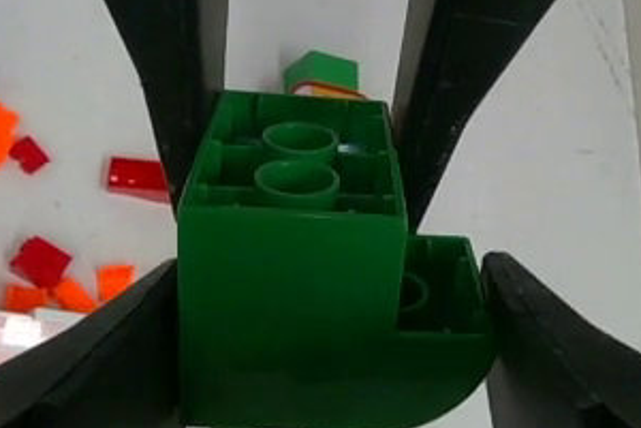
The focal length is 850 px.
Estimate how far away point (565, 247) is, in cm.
58.7
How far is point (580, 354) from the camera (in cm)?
9.7
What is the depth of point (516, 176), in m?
0.579
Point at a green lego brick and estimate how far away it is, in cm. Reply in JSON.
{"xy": [315, 67], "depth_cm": 46.8}
